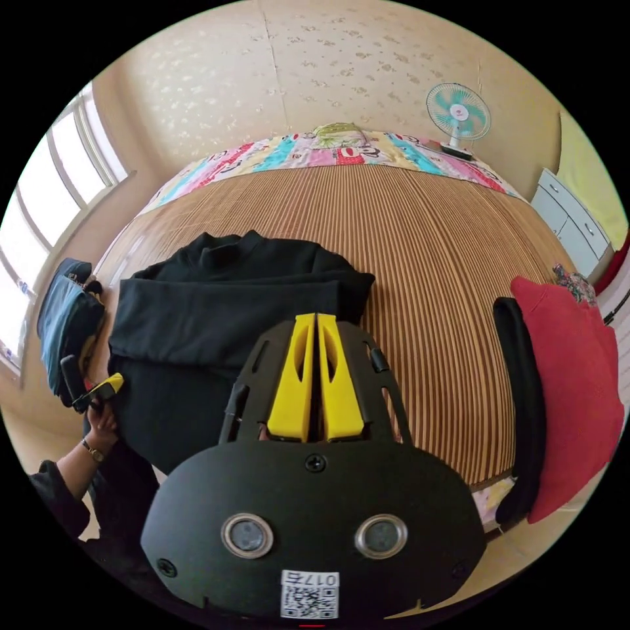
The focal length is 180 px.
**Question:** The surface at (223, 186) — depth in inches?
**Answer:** About 23.9 inches.

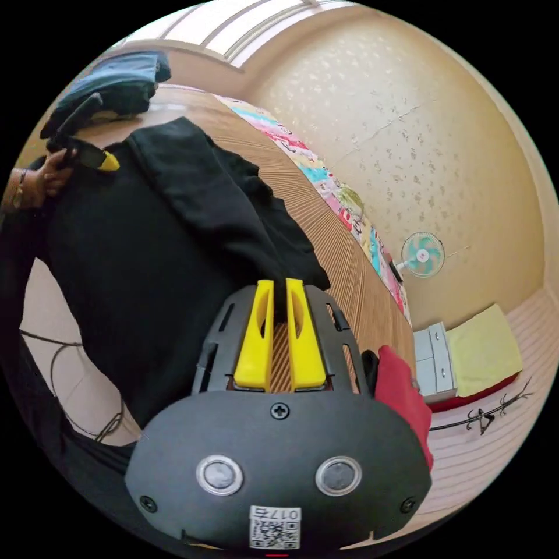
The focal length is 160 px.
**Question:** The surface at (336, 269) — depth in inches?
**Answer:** About 21.3 inches.

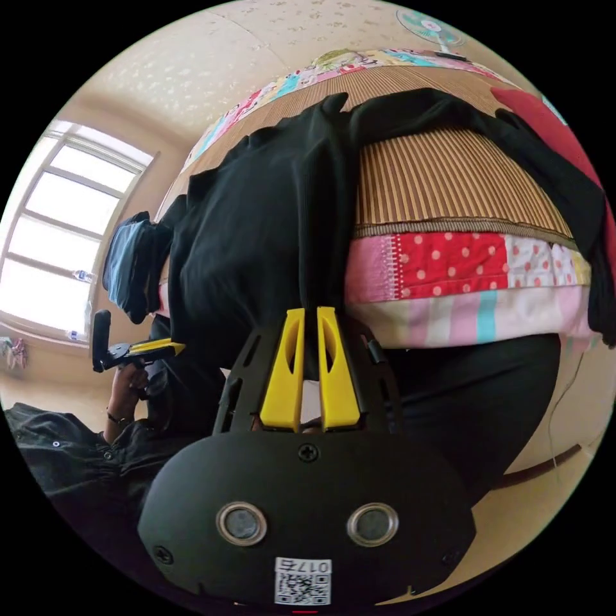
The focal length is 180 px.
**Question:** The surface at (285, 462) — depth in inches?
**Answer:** About 1.7 inches.

